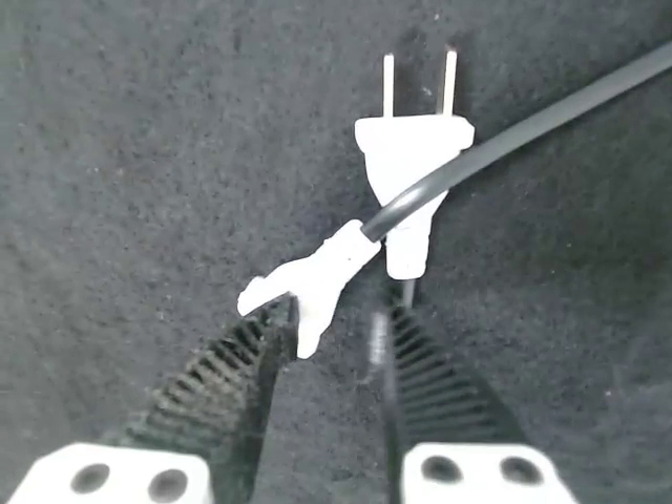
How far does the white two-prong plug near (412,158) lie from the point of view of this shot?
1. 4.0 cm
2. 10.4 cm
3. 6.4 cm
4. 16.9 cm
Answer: 2.
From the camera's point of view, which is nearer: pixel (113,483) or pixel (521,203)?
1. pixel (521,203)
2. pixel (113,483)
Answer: 2.
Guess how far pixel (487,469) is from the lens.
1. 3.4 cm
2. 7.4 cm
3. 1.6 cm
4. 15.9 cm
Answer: 2.
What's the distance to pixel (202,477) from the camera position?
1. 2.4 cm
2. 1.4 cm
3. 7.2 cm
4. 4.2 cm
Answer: 3.
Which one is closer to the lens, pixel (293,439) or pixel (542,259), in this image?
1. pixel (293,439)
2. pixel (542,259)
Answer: 2.
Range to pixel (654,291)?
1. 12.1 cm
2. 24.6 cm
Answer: 1.
